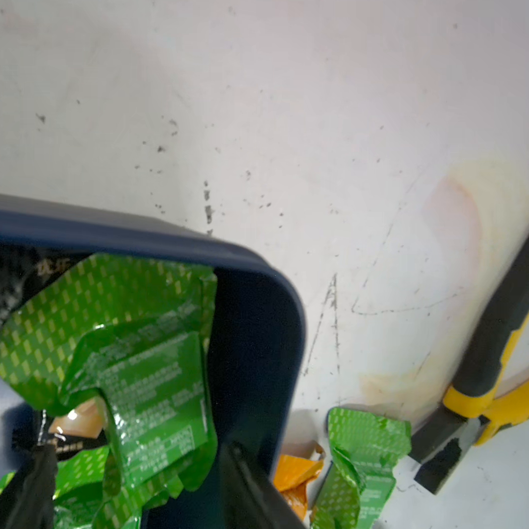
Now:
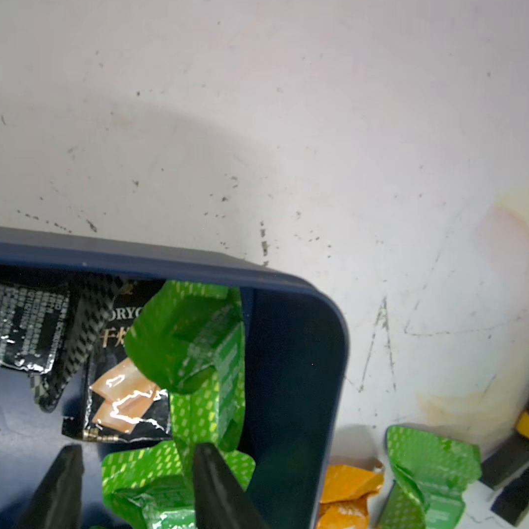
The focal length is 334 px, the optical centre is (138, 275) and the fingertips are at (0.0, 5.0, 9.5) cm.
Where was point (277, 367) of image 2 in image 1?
[220, 357]
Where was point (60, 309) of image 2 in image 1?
out of view
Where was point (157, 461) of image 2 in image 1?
[76, 470]
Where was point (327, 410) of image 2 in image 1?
[281, 400]
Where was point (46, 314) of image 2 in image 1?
out of view
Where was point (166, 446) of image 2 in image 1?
[87, 455]
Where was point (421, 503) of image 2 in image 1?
[357, 484]
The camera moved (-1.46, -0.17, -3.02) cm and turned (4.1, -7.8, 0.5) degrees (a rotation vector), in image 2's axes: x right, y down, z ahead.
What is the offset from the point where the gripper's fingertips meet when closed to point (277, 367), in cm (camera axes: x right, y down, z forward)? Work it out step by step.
Same point in image 1: (220, 357)
Lens distortion: small
Corrected for the turn = (220, 357) rotated by (-4.1, 7.8, -0.5) degrees = (273, 386)
Shift in y = 386 − 367 = 19 px
Pixels from centre = 386 − 275 = 111 px
Depth = (focal length × move down − pixels from centre × move ahead) / shift = (334 × (-0.17) − 111 × (-3.02)) / 19 = (-56.78 − (-335.22)) / 19 = 278.44 / 19 = 14.7 cm
Right of the camera ≈ 6.1 cm
Down from the camera ≈ 3.8 cm
From the fingertips = (right, down, depth) − fingertips = (6.1, 3.8, 14.7) − (0.0, 5.0, 9.5) = (6.1, -1.2, 5.2) cm
Is that point where the fingertips would close? no
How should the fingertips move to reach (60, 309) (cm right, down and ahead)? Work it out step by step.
Same point in image 1: out of view, so can't triangulate
Depth by eye ≈ 11.9 cm
Right of the camera = (x − centre x) × depth / focal length = (60 − 138) × 11.9 / 334 = -2.8 cm
Down from the camera = (y − centre y) × depth / focal length = (309 − 275) × 11.9 / 334 = 1.2 cm
From the fingertips = (right, down, depth) − fingertips = (-2.8, 1.2, 11.9) − (0.0, 5.0, 9.5) = (-2.8, -3.8, 2.4) cm
Is that point where the fingertips would close? no
